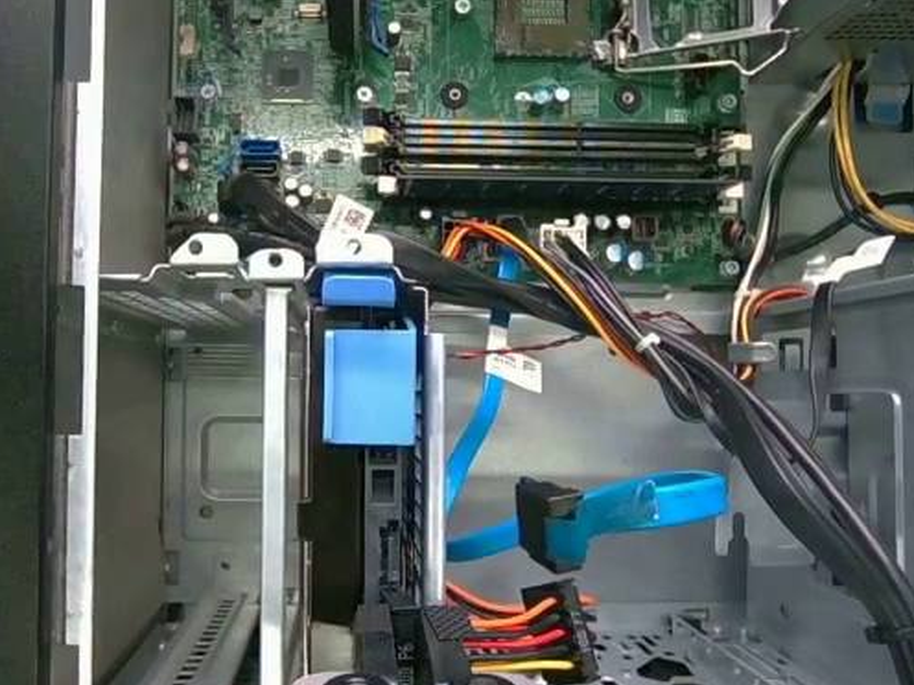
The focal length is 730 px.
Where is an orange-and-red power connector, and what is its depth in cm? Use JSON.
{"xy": [566, 632], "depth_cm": 17.7}
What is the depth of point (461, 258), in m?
0.279
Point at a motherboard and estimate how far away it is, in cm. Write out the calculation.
Pixel: (513, 37)
Edges: (174, 97), (741, 97)
Size in pixels = 741 - 174 = 567 px
Actual size ≈ 24.0 cm
Depth = focal length · actual size / size in pixels = 730 · 24.0 / 567 = 30.9 cm
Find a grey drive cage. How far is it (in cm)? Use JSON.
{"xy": [227, 463], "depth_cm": 31.9}
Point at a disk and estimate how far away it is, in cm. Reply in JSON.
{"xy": [371, 391], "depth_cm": 16.5}
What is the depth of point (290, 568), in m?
0.169
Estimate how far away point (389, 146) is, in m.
0.299
